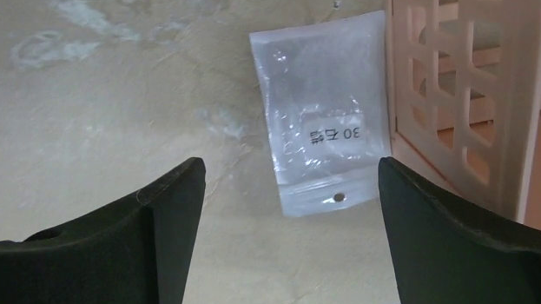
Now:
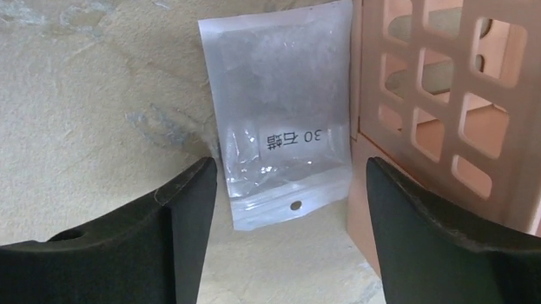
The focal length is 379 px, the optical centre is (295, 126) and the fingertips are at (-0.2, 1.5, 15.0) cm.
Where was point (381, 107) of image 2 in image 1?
[412, 106]
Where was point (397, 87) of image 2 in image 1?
[422, 87]
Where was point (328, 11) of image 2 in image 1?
[362, 22]
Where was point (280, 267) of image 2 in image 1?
[328, 256]
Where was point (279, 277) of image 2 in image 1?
[327, 265]
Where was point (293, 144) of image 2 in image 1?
[334, 140]
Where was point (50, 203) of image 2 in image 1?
[139, 176]
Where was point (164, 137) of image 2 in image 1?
[224, 129]
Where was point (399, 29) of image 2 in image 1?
[424, 36]
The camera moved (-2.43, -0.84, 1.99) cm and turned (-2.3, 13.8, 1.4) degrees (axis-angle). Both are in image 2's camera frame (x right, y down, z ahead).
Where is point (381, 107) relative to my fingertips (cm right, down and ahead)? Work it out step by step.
In image 1: (412, 106)
Lens distortion: small
Without the rotation = (412, 106) rotated by (2.3, -13.8, -1.4) degrees = (317, 90)
Parallax in x = 317 - 381 = -64 px
Pixels from centre = 317 - 295 = 22 px
Depth = (focal length * move right - pixels from centre * move ahead) / parallax = (379 * (-2.43) - 22 * 1.99) / (-64) = (-920.97 - 43.78) / (-64) = -964.75 / (-64) = 15.1 cm
Right of the camera = (x - centre x) * depth / focal length = (381 - 295) * 15.1 / 379 = 3.4 cm
Down from the camera = (y - centre y) * depth / focal length = (107 - 126) * 15.1 / 379 = -0.8 cm
Offset = (right, down, depth) - fingertips = (3.4, -0.8, 15.1) - (-0.2, 1.5, 15.0) = (3.6, -2.3, 0.1) cm
Between the fingers? no
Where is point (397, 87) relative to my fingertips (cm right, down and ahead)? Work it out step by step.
In image 1: (422, 87)
Lens distortion: small
Without the rotation = (422, 87) rotated by (2.3, -13.8, -1.4) degrees = (326, 72)
Parallax in x = 326 - 397 = -71 px
Pixels from centre = 326 - 295 = 31 px
Depth = (focal length * move right - pixels from centre * move ahead) / parallax = (379 * (-2.43) - 31 * 1.99) / (-71) = (-920.97 - 61.69) / (-71) = -982.66 / (-71) = 13.8 cm
Right of the camera = (x - centre x) * depth / focal length = (397 - 295) * 13.8 / 379 = 3.7 cm
Down from the camera = (y - centre y) * depth / focal length = (87 - 126) * 13.8 / 379 = -1.4 cm
Offset = (right, down, depth) - fingertips = (3.7, -1.4, 13.8) - (-0.2, 1.5, 15.0) = (3.9, -2.9, -1.2) cm
Between the fingers? no
